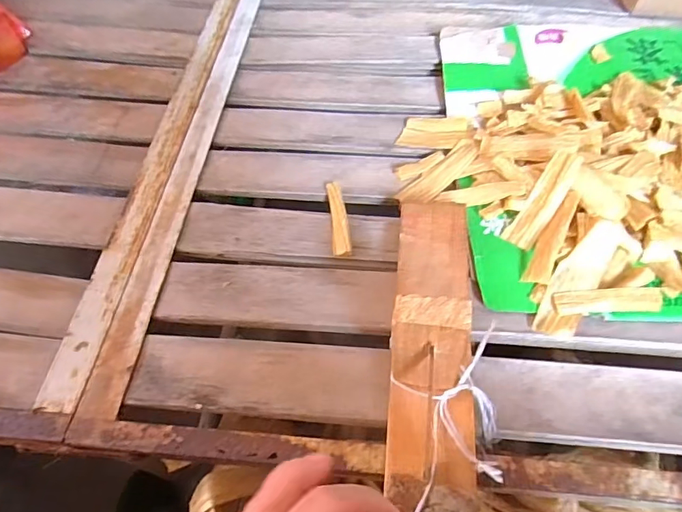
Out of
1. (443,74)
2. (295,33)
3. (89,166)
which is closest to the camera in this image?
(89,166)

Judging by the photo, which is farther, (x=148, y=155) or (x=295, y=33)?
(x=295, y=33)

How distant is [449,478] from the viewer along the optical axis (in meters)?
0.293

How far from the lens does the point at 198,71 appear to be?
22.88 inches

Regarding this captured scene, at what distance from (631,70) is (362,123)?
1.080ft

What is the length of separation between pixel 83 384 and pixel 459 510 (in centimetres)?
29.5

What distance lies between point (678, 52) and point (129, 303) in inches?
27.13

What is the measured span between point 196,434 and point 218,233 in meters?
0.186

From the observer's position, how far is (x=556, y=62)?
544 mm

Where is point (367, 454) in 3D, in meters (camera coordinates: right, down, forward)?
(0.019, 0.144, 0.329)

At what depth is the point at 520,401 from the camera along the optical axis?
1.135ft

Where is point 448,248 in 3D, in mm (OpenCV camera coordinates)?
(92, -6, 388)

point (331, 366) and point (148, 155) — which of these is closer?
point (331, 366)

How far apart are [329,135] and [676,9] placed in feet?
2.148

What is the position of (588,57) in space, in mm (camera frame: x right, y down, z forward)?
(300, -241, 549)

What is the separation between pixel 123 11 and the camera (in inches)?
25.87

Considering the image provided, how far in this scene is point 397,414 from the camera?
1.046ft

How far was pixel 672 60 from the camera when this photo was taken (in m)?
0.549

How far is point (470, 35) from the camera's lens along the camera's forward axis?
0.577 m

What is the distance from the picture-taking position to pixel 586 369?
35.5 cm

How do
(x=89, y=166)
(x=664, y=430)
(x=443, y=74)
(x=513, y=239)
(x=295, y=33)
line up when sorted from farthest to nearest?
(x=295, y=33)
(x=443, y=74)
(x=89, y=166)
(x=513, y=239)
(x=664, y=430)

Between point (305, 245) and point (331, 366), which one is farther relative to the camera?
point (305, 245)

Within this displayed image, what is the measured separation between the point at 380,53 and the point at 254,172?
0.250 m
